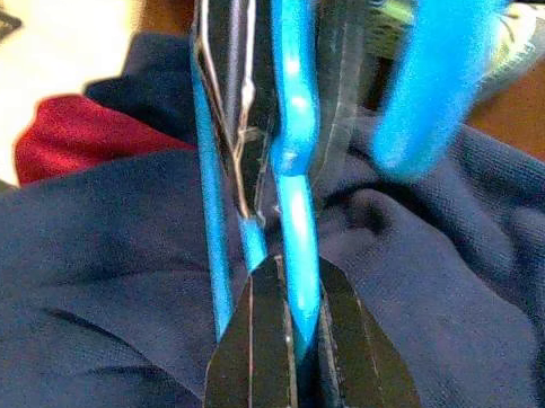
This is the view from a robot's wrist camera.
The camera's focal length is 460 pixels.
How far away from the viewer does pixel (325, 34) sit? Approximately 94 millimeters
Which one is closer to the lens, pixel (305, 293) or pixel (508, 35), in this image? Pixel (305, 293)
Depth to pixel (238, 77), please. Approximately 85 millimeters
